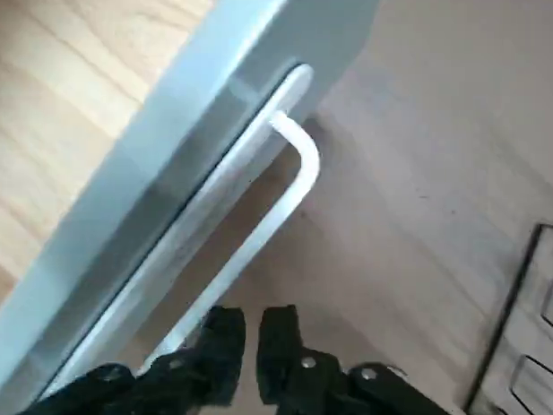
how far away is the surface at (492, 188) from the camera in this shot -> Maybe 35.9 centimetres.
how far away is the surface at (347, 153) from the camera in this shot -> Maybe 38.1 centimetres.
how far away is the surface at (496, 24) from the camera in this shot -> Maybe 34.7 centimetres.
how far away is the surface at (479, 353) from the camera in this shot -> Maybe 37.4 centimetres.
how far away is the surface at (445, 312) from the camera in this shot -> Maybe 37.6 centimetres.
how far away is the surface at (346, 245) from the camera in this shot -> Maybe 38.8 centimetres.
